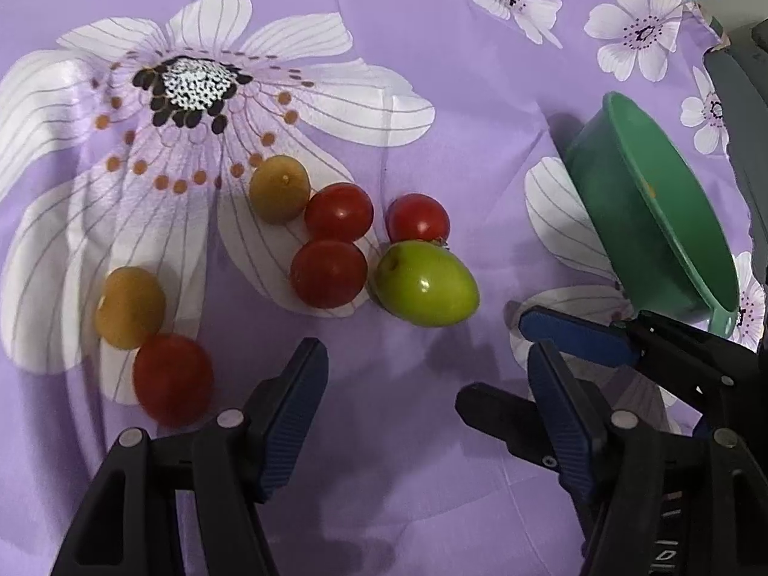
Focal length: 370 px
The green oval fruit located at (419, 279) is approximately 45 millimetres in width.
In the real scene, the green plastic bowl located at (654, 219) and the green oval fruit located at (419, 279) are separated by 142 millimetres, point to point.
